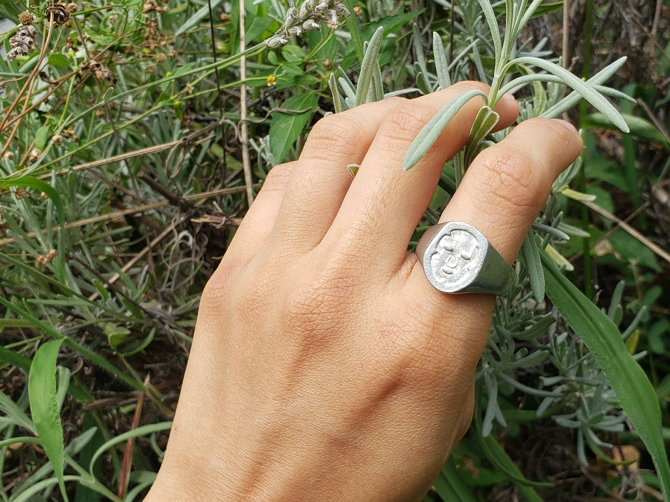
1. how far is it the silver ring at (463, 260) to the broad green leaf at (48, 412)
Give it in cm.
About 11.5 cm
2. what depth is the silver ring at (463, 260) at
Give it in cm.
About 19.6 cm
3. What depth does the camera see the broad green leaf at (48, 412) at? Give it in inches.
About 9.2 in
